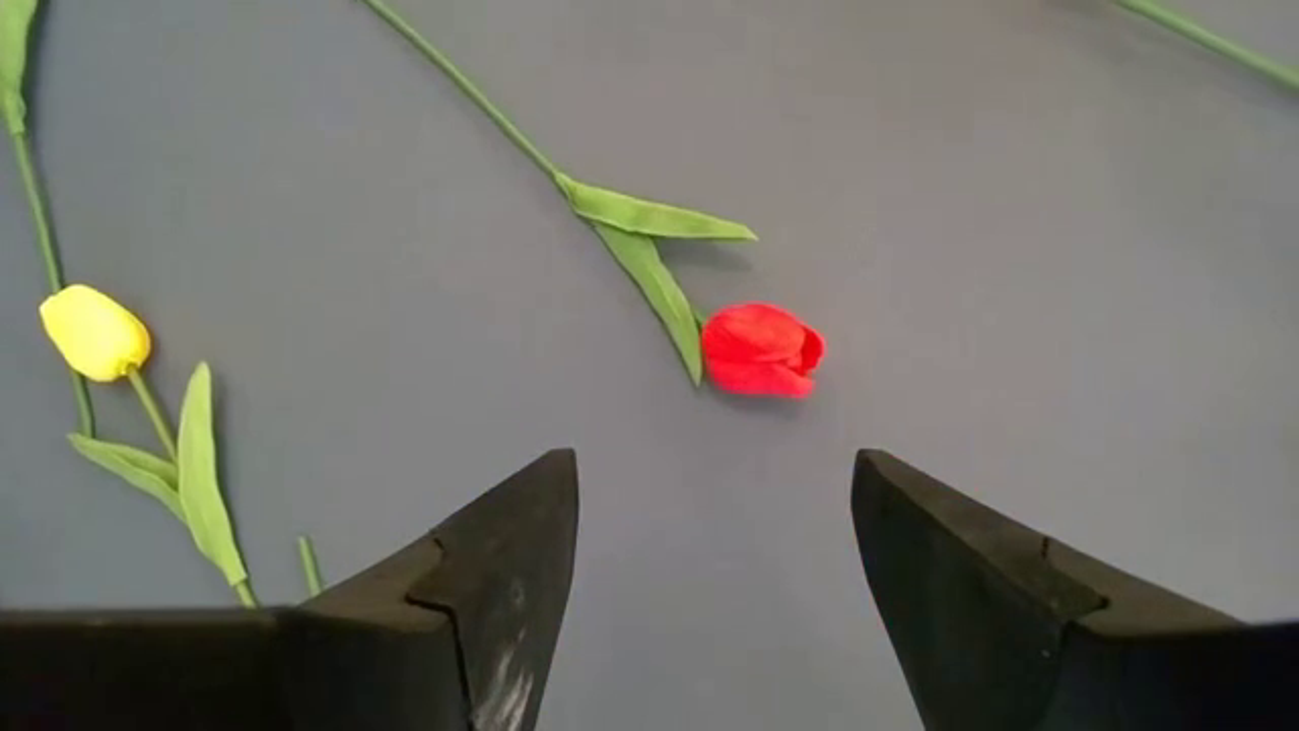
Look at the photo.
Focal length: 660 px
How wide should I open the fingers to get around the red tulip seen at [762, 348] (inches)? A rough figure will do. -> Around 2 inches, I'd say.
Where along the depth axis is the red tulip seen at [762, 348], counting from the camera (inches)? A rough figure will do. -> Looks like 10 inches.
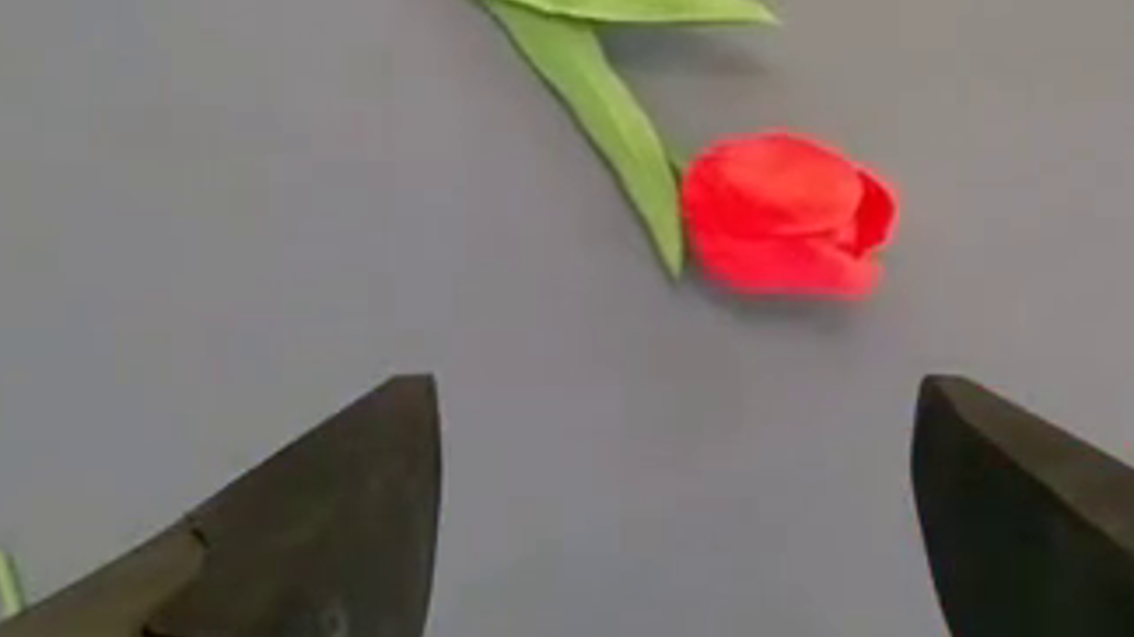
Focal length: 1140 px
Where along the depth axis is the red tulip seen at [792, 204], counting from the camera (inches)? A rough figure will do. -> Looks like 10 inches.
